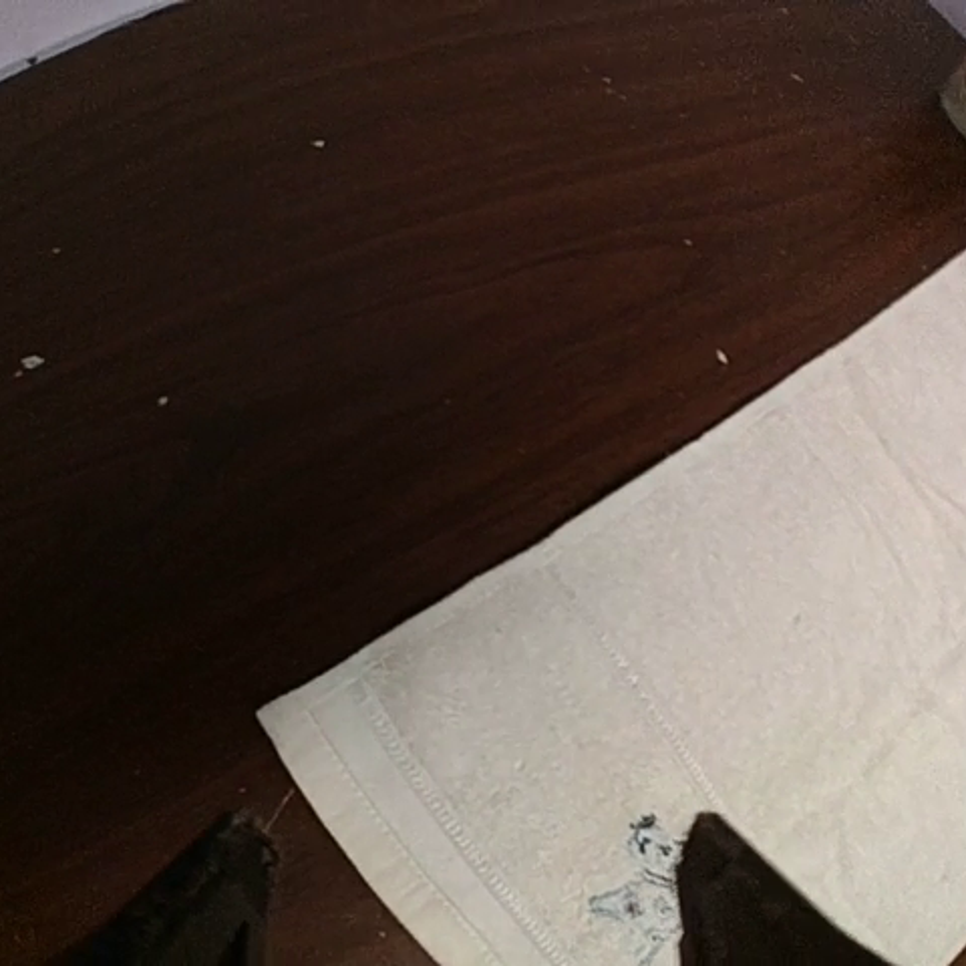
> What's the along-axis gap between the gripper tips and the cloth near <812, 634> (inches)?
approximately 4.5 inches
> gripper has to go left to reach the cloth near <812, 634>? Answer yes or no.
no
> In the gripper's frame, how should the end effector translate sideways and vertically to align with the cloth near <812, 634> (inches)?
right 4.8 inches, down 1.8 inches
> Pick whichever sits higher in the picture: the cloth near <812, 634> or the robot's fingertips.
the cloth near <812, 634>
